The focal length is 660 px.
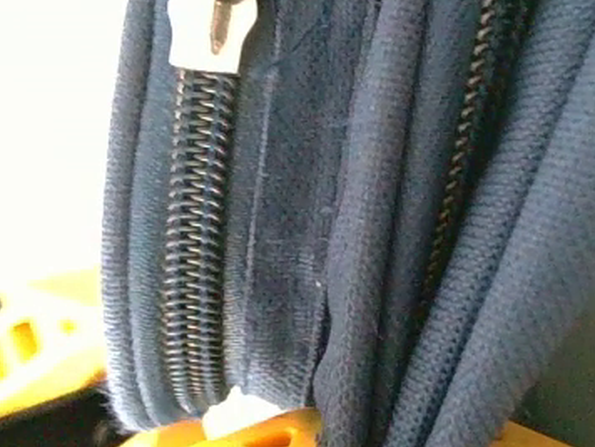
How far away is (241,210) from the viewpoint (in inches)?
3.15

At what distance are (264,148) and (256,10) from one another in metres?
0.01

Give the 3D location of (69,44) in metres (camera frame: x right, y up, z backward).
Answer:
(-0.259, 0.205, -0.772)

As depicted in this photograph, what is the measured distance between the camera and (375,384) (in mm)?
69

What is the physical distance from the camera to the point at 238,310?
3.32 inches

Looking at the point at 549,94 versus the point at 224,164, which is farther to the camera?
the point at 224,164

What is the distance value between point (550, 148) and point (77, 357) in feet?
0.39

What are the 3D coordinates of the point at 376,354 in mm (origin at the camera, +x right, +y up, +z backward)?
(8, -14, -69)

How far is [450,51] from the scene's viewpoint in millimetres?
61

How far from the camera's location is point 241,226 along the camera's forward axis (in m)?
0.08

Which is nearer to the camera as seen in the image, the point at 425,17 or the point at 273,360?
the point at 425,17

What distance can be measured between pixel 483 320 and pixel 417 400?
0.01m

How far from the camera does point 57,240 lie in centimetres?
77.3

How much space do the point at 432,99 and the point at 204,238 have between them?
0.110 ft

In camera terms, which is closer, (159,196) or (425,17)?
(425,17)

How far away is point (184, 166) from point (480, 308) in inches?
1.51

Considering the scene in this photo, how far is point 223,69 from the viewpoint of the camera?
0.245 feet

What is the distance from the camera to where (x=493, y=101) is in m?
0.06

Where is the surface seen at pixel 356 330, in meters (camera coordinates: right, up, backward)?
(0.006, -0.011, -0.067)

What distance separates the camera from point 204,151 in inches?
3.06
